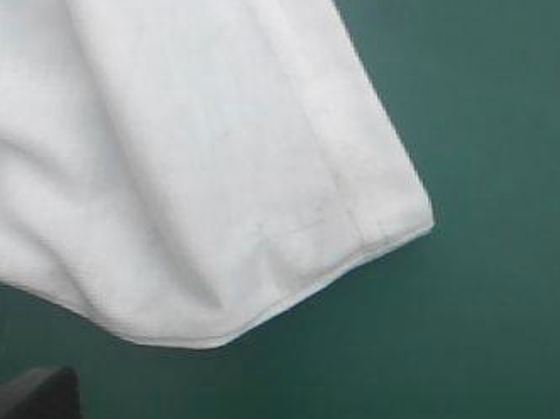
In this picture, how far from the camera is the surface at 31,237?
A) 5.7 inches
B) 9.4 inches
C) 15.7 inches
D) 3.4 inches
B)

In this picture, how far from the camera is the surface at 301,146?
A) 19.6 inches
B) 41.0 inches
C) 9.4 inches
C)

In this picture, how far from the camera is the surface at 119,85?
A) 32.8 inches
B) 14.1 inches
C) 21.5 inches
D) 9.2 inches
D)

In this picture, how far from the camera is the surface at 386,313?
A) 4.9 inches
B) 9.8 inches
B)

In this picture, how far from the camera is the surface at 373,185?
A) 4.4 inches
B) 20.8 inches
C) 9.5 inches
C)

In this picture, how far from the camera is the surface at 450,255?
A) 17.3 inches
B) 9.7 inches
B)

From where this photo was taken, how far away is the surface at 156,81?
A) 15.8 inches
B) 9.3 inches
B)

